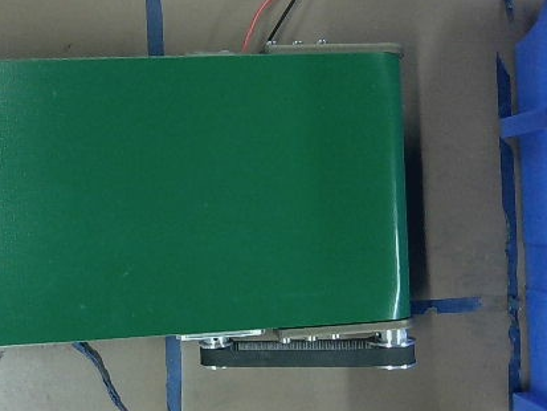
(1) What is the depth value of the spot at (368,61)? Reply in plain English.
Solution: Around 34.9 cm.
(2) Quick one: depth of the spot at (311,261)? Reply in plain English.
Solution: That's 34.1 cm.
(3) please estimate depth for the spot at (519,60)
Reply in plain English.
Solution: The depth is 43.0 cm.
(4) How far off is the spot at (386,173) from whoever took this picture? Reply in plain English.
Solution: Around 35.1 cm.
